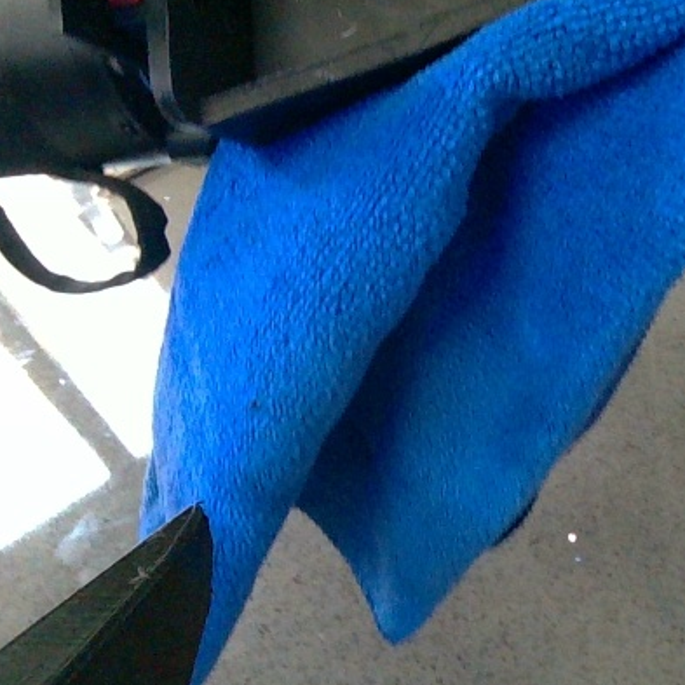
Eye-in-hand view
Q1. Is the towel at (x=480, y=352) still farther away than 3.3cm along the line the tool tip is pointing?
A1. Yes

